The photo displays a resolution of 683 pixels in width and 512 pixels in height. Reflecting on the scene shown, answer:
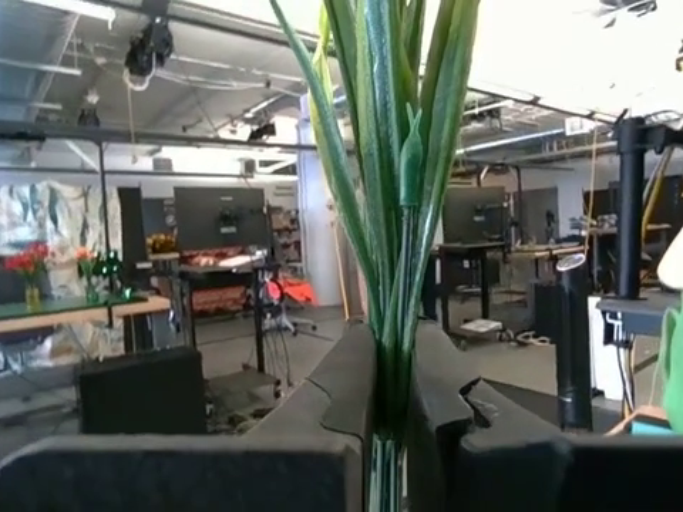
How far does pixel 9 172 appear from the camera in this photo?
4.336 m

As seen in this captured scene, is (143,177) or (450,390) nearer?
(450,390)

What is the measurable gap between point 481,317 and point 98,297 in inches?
143.07

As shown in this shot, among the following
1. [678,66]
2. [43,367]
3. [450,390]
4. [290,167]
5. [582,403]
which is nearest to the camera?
[450,390]

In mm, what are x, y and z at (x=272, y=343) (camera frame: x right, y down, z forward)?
(-716, 909, 4767)

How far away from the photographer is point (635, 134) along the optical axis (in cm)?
99.1

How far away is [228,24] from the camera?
2.880 meters

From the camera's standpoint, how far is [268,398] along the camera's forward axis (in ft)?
11.009

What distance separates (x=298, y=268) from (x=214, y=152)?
69.89 inches

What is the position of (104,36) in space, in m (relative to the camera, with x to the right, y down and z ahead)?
(-2.148, -1.992, 4.136)

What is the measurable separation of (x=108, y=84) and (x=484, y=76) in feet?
12.594

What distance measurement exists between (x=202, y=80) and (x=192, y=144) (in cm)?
69.7

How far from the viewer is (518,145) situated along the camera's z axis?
17.930 feet

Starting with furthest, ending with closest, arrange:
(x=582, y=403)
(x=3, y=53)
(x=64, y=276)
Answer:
(x=3, y=53) → (x=64, y=276) → (x=582, y=403)

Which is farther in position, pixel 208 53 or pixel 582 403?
pixel 208 53

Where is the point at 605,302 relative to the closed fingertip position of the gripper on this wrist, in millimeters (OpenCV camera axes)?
(585, 84, 926)

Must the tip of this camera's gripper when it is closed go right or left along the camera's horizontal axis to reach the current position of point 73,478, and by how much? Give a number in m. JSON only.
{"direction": "left", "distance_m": 0.030}

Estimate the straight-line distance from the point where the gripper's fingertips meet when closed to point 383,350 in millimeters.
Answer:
19

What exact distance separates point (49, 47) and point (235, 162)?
86.94 inches

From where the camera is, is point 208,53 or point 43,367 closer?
point 43,367

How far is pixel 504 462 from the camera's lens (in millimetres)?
45

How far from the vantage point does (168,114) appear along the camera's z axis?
17.063 ft

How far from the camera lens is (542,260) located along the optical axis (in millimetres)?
4992

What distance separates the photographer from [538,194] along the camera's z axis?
527.5cm

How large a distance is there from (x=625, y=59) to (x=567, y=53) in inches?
24.49

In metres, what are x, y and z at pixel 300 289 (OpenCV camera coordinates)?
(-0.520, 0.430, 5.903)

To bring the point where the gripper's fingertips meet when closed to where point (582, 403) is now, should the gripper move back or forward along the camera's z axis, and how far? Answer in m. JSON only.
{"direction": "forward", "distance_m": 1.944}
